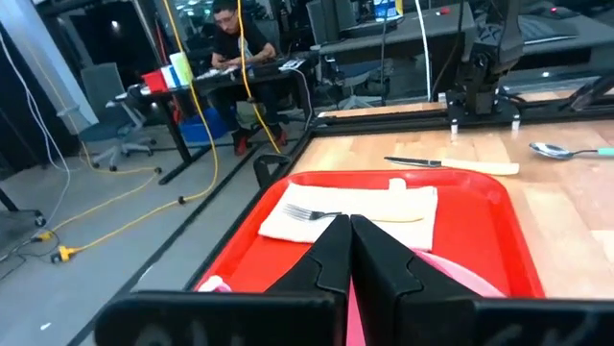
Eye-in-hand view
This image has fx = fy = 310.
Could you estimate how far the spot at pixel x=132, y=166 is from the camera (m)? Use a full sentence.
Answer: In this image, the depth of the spot at pixel x=132, y=166 is roughly 3.449 meters.
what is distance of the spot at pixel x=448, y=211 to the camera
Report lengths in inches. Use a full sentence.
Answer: The estimated depth of the spot at pixel x=448, y=211 from the camera is 16.8 inches.
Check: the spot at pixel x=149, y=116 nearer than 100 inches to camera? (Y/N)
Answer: N
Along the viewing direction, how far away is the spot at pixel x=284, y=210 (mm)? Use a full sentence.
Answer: The spot at pixel x=284, y=210 appears at a camera distance of 490 millimeters.
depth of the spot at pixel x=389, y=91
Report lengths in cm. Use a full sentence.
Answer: In this image, the depth of the spot at pixel x=389, y=91 is roughly 337.7 centimeters.
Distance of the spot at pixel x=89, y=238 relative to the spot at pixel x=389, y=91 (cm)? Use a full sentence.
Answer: The vector from the spot at pixel x=389, y=91 to the spot at pixel x=89, y=238 has a length of 307.3 centimeters.
